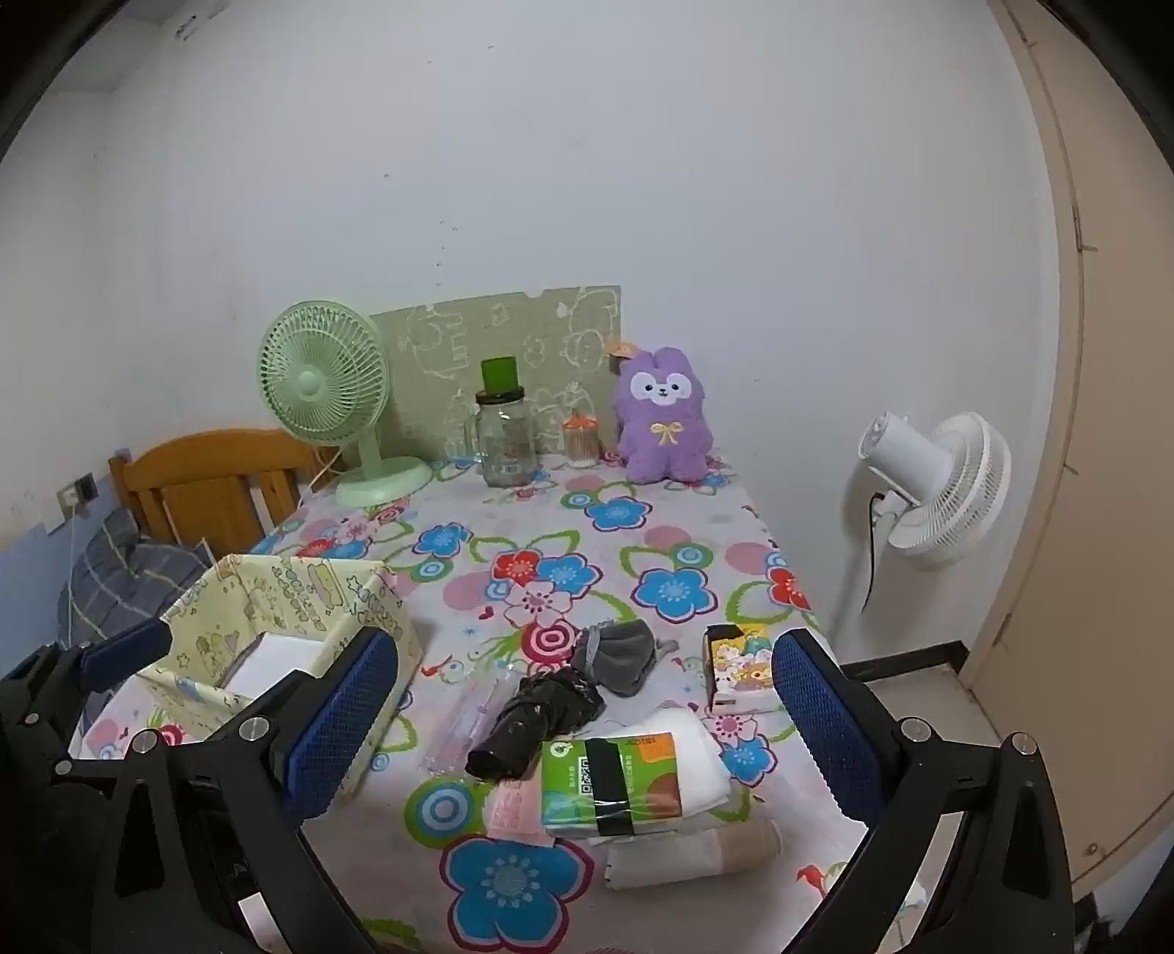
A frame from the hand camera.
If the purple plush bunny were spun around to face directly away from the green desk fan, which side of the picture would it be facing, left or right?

right

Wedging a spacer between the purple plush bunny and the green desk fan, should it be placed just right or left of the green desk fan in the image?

right

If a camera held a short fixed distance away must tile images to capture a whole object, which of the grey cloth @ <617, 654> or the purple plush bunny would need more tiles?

the purple plush bunny

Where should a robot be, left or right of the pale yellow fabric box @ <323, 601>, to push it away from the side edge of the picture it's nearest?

left

